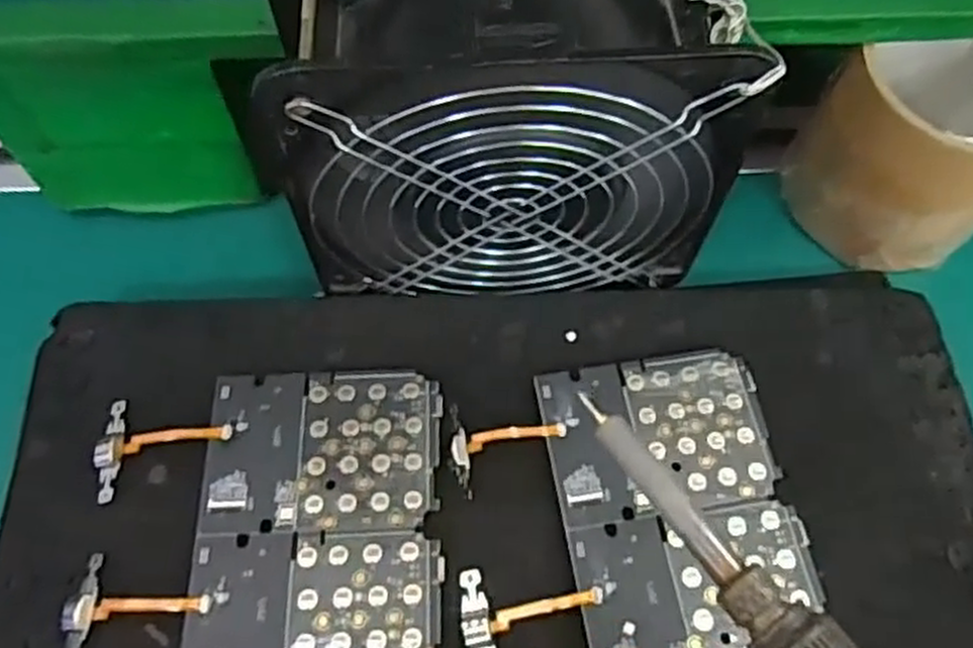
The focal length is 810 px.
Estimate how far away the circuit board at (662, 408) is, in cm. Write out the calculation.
Opposite edges: (549, 452), (764, 421)
True size ≈ 7.8 cm
Apparent size = √((764 − 549)² + (452 − 421)²) = 217 px
Distance from the camera = focal length × true size ÷ apparent size = 810 × 7.8 ÷ 217 = 29.1 cm
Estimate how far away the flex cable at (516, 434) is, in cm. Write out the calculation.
Opposite edges: (466, 444), (566, 426)
True size ≈ 3.6 cm
Apparent size = √((566 − 466)² + (444 − 426)²) = 102 px
Distance from the camera = focal length × true size ÷ apparent size = 810 × 3.6 ÷ 102 = 28.6 cm
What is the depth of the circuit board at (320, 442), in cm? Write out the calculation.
Opposite edges: (205, 456), (439, 453)
True size ≈ 8.2 cm
Apparent size = √((439 − 205)² + (456 − 453)²) = 234 px
Distance from the camera = focal length × true size ÷ apparent size = 810 × 8.2 ÷ 234 = 28.4 cm
